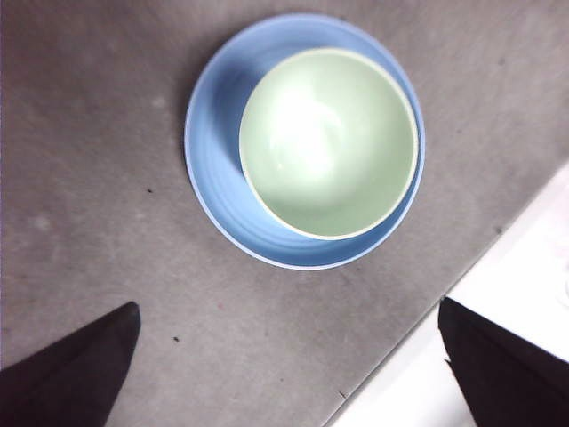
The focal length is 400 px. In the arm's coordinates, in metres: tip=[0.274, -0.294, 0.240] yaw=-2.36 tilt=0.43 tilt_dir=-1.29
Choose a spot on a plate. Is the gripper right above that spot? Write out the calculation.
Plate: pixel (213, 133)
Going straight down, the gripper lands at: (236, 254)
Offset right in the picture ≈ -0.019 m
Offset up in the picture ≈ 0.098 m
Picture right, in the arm's axes = (cos(yaw), sin(yaw)) = (cos(-2.36), sin(-2.36)) = (-0.710, -0.704)
Picture up, in the arm's axes = (-sin(yaw), cos(yaw)) = (0.704, -0.710)
Move = offset right * picture right + offset up * picture up = -0.019 * (-0.710, -0.704) + 0.098 * (0.704, -0.710) = (0.082, -0.056) m
Goal = tip + move = (0.274, -0.294) + (0.082, -0.056) = (0.356, -0.350) m
Distance to move = sqrt(0.082^2 + (-0.056)^2) = 0.099 m
Lined up (within 0.02 m)? 0.099 >= 0.02, so no
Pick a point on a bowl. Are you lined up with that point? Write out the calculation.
Bowl: pixel (327, 142)
Going straight down, the gripper lands at: (236, 254)
Offset right in the picture ≈ 0.078 m
Offset up in the picture ≈ 0.096 m
Picture right, in the arm's axes = (cos(yaw), sin(yaw)) = (cos(-2.36), sin(-2.36)) = (-0.710, -0.704)
Picture up, in the arm's axes = (-sin(yaw), cos(yaw)) = (0.704, -0.710)
Move = offset right * picture right + offset up * picture up = 0.078 * (-0.710, -0.704) + 0.096 * (0.704, -0.710) = (0.012, -0.123) m
Goal = tip + move = (0.274, -0.294) + (0.012, -0.123) = (0.286, -0.417) m
Distance to move = sqrt(0.012^2 + (-0.123)^2) = 0.124 m
Lined up (within 0.02 m)? 0.124 >= 0.02, so no
